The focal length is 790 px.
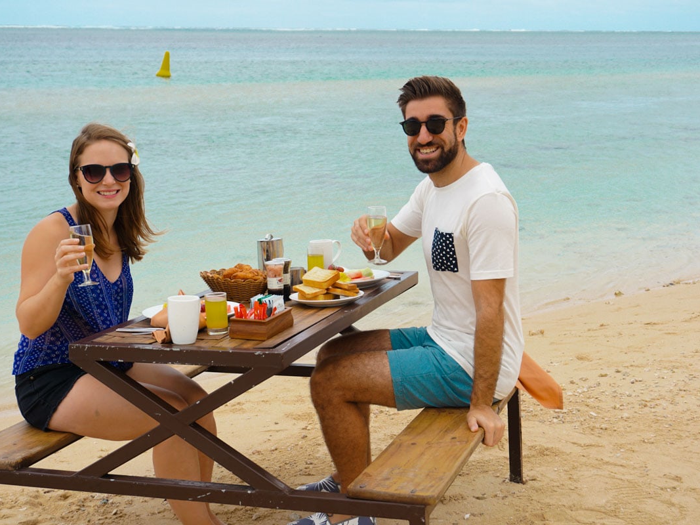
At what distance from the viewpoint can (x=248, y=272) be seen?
3.25 metres

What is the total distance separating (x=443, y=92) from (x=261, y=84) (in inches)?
1413

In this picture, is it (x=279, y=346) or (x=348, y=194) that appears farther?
(x=348, y=194)

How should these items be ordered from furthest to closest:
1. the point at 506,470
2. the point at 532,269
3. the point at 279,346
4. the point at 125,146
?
the point at 532,269, the point at 506,470, the point at 125,146, the point at 279,346

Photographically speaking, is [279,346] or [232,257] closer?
[279,346]

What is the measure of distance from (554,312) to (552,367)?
204cm

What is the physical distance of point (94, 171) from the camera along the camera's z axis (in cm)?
308

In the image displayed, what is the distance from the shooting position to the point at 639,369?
493cm

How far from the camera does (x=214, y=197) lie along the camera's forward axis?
13155 millimetres

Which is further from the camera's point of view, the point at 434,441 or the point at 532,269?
the point at 532,269

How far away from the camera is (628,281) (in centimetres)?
814

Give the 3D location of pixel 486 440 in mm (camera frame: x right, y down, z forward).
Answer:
(482, 629, 2773)

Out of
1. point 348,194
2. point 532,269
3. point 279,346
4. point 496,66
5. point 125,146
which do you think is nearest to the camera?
point 279,346

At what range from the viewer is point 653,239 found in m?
9.90

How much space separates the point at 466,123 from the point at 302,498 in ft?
5.41

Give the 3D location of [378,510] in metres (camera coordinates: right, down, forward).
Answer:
(0.09, 0.74, 2.35)

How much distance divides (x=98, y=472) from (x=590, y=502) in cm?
203

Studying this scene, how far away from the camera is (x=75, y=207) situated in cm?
319

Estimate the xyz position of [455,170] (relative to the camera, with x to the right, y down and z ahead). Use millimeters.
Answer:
(423, -366, 3145)

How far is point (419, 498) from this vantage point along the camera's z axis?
89.2 inches

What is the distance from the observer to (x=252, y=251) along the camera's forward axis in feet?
32.4

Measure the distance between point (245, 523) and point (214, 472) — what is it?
60 centimetres

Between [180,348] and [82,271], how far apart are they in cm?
61
